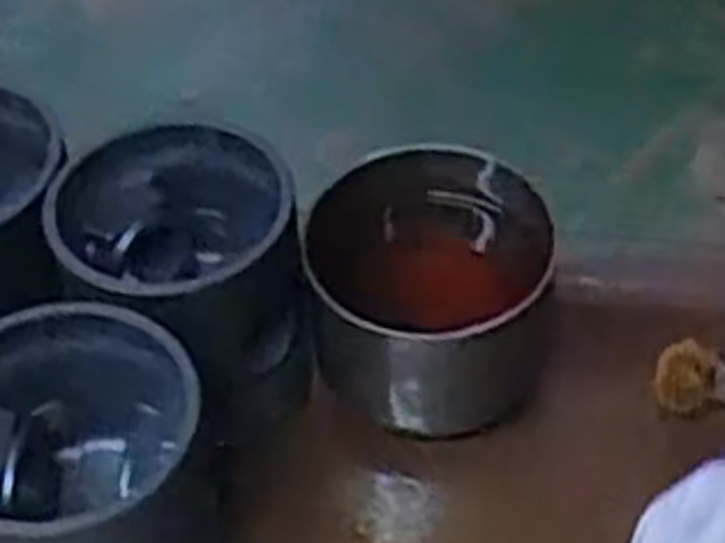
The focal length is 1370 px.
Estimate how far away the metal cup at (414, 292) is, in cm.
58.9
